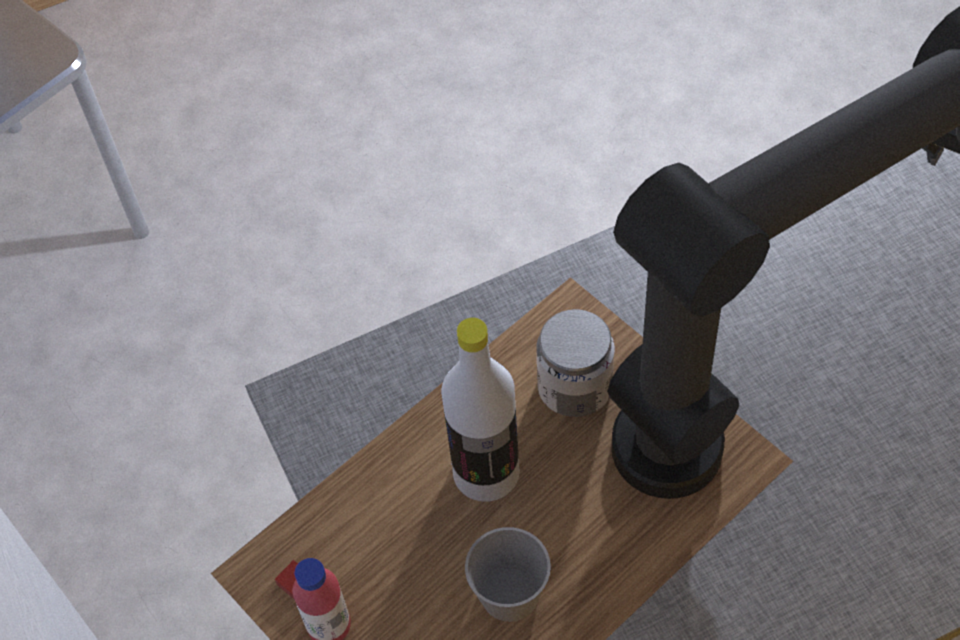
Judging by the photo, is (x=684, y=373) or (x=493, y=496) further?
(x=493, y=496)

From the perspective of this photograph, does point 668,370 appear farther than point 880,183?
No

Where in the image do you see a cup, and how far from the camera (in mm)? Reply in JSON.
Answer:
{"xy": [508, 572], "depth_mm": 1618}

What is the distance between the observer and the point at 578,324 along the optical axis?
166.6 centimetres

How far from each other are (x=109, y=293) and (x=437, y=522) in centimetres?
116.6

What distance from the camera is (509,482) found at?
1.655m

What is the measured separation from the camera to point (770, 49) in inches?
112.23

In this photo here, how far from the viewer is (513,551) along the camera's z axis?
5.234ft

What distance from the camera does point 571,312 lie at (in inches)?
65.97

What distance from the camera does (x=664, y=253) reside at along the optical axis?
1.311 metres

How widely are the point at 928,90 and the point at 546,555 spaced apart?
1.995 feet

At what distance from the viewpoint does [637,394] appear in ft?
5.136

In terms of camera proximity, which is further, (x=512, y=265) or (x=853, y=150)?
(x=512, y=265)

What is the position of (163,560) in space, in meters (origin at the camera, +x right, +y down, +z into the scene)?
(-0.499, 0.379, 2.331)

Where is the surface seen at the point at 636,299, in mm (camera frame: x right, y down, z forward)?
(191, -25, 1808)

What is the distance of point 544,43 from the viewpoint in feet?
9.475

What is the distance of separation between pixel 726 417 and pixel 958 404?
315 mm

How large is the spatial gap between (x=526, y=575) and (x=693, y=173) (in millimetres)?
513
